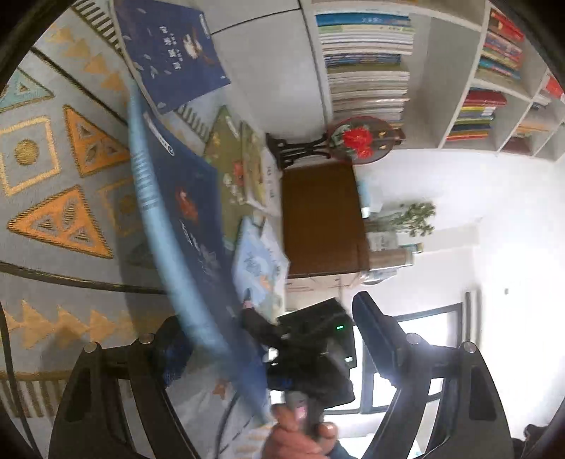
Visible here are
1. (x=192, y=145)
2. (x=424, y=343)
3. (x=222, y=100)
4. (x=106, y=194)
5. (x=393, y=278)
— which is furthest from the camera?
(x=393, y=278)

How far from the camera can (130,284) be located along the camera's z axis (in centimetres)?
13.4

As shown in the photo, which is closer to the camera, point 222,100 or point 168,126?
point 168,126

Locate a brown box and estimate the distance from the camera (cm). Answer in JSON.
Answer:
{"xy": [321, 219], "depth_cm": 64.2}

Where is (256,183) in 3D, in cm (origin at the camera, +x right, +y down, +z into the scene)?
(-4.6, -9.8, 40.3)

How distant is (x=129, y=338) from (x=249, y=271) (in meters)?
0.220

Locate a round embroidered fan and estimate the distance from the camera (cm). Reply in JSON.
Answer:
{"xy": [357, 141], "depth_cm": 54.4}

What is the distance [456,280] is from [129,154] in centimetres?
220.5

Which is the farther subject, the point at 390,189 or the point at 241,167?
the point at 390,189

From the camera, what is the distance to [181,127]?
20.3cm

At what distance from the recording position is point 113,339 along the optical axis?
0.346 ft

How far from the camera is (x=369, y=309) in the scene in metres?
0.091

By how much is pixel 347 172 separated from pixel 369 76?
1.070 feet

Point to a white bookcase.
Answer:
(456,81)

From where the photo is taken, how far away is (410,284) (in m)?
1.582

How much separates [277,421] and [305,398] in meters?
0.043

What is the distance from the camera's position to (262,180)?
45.1 cm

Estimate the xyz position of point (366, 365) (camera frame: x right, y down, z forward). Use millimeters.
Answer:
(734, 1104, 1493)

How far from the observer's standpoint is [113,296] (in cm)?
11.5

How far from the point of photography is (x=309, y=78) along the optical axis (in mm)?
375

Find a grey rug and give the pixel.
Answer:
(64, 198)
